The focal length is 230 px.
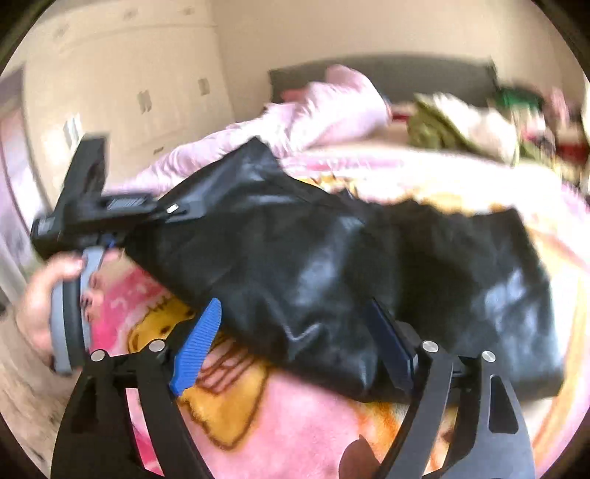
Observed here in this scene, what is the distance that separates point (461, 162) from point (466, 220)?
0.450m

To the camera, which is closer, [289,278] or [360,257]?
[289,278]

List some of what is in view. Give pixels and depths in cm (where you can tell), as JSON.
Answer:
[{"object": "jacket", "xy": [368, 265], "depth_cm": 20.3}, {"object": "white wardrobe", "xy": [121, 81]}, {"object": "blanket", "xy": [287, 416], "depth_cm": 13.0}]

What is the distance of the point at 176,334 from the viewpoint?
77mm

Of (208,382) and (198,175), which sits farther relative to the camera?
(198,175)

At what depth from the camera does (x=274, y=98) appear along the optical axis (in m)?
1.945

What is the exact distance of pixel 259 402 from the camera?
14.1 centimetres

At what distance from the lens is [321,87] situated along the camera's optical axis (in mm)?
846

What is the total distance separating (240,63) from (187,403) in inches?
117.84

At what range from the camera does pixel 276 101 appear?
76.76 inches

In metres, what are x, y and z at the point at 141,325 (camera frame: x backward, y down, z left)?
(-0.219, 0.104, 0.188)

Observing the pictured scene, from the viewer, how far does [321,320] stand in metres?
0.162

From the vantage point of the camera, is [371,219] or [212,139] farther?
[212,139]

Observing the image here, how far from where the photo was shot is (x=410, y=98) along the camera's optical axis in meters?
1.368

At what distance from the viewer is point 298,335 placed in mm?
151

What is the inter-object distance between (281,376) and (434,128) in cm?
89.3

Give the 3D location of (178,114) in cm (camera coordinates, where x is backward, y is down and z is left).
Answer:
(-187.3, -133.5, 120.3)

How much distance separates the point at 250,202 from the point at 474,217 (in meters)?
0.272
